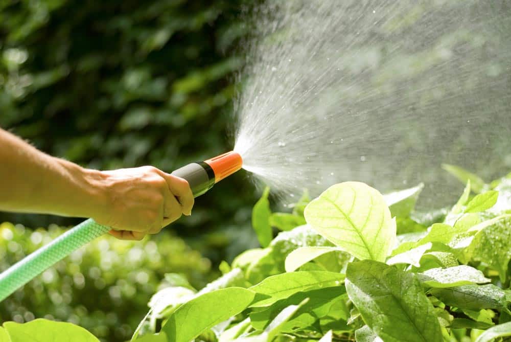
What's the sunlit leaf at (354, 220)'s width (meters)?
0.076
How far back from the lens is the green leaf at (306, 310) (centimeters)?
75.1
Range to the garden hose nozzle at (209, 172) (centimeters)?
92.0
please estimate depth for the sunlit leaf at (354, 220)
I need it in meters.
0.720
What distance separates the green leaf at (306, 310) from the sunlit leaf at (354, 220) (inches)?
3.8
